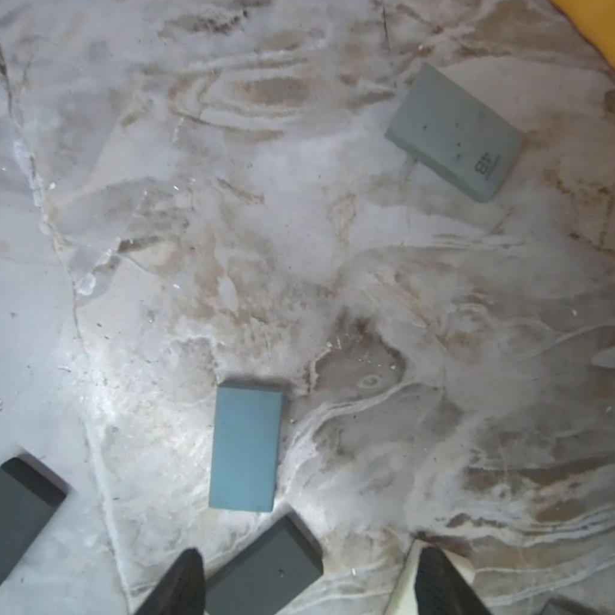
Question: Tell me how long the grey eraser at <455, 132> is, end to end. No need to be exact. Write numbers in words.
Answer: Four centimetres

